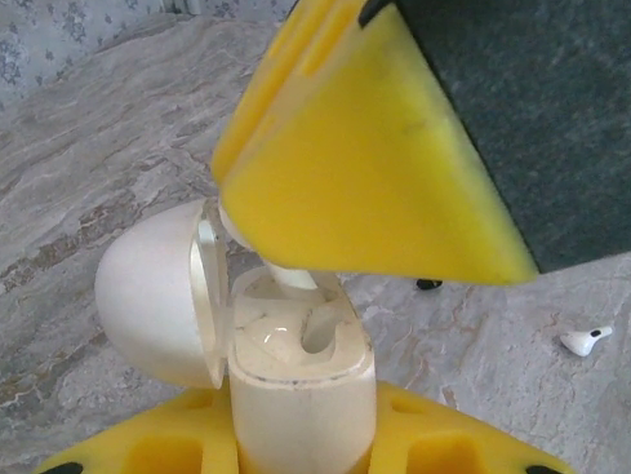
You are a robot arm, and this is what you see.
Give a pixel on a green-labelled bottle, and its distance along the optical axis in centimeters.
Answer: No green-labelled bottle in view.
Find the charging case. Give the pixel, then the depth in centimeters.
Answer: x=302, y=385, 6.1 cm
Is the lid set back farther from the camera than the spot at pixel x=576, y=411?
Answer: No.
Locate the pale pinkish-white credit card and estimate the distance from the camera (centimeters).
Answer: Not visible.
